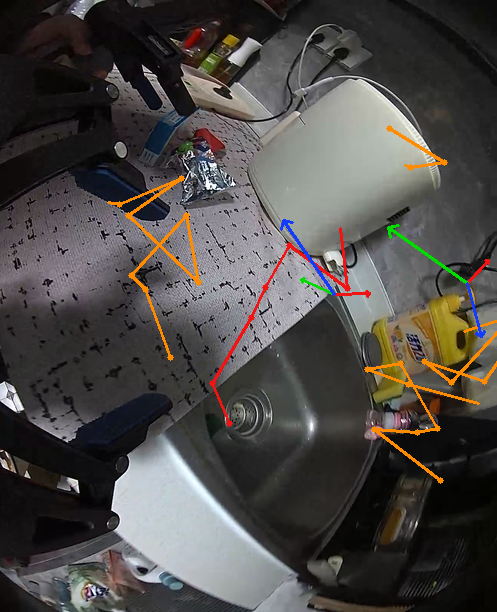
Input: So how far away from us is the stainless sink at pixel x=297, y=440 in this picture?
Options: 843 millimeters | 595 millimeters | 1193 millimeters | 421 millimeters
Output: 421 millimeters
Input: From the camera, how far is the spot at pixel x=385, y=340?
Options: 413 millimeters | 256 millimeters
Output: 413 millimeters
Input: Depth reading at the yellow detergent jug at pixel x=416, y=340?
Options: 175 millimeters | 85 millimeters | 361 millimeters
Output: 361 millimeters
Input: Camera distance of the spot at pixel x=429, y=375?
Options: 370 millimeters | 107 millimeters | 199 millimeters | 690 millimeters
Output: 370 millimeters
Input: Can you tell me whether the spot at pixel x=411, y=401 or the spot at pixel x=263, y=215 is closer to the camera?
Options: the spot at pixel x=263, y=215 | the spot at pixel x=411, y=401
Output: the spot at pixel x=263, y=215
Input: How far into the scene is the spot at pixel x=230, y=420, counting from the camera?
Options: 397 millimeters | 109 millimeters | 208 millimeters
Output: 397 millimeters
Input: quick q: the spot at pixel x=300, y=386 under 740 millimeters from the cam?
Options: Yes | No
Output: Yes
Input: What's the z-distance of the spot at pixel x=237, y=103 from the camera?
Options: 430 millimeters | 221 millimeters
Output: 430 millimeters
